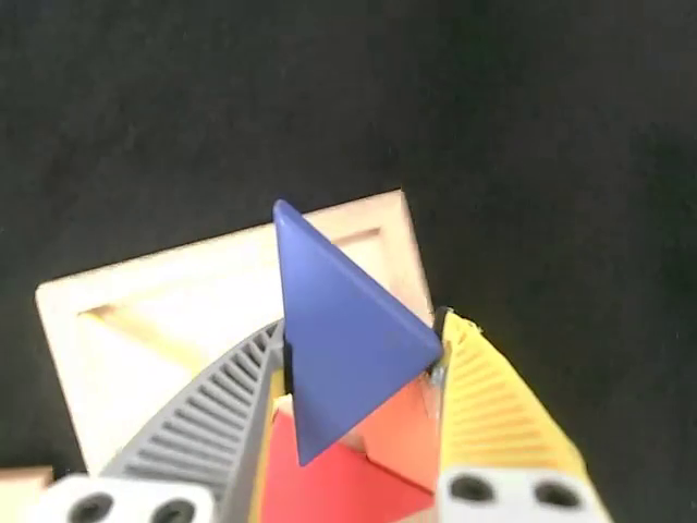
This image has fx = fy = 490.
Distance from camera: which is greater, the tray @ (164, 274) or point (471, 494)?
the tray @ (164, 274)

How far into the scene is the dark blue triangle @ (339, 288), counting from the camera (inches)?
4.3 in

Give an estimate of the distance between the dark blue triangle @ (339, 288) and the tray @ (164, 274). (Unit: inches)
3.1 in

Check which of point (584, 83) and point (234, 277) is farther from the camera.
point (584, 83)

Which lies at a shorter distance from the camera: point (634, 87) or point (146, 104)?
point (146, 104)

